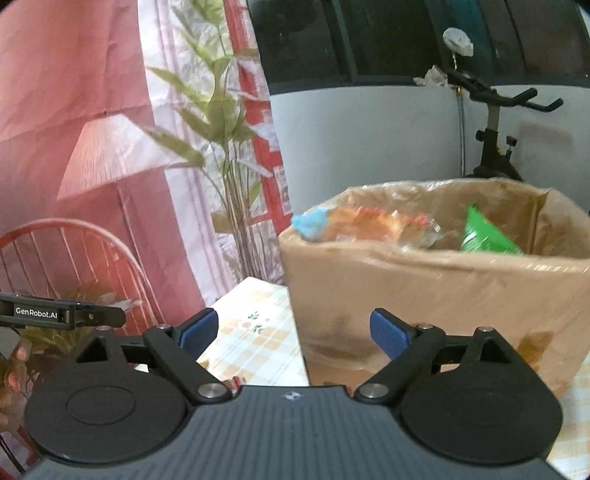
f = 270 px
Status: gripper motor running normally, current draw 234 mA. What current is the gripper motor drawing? 234 mA
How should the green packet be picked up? Grip it gently by its raised corner and lift it straight up so the wrapper doesn't tear.
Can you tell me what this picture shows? A black gripper with blue pads faces a table holding a brown plastic-lined container with packets in it, with a printed curtain and an exercise bike behind.
Is the surface at x=293, y=84 nearer than 80 cm to the camera or not? no
What depth would a depth sensor at the camera report for the orange packet located at x=384, y=222? Reply in plain English. From the viewpoint of this photo, the orange packet located at x=384, y=222 is 20.7 cm away.
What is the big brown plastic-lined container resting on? A table with a checked cloth
Which is farther out, the box located at x=435, y=307 or the green packet located at x=483, y=236? Reply in plain English. Of the box located at x=435, y=307 and the green packet located at x=483, y=236, the more distant from the viewpoint is the green packet.
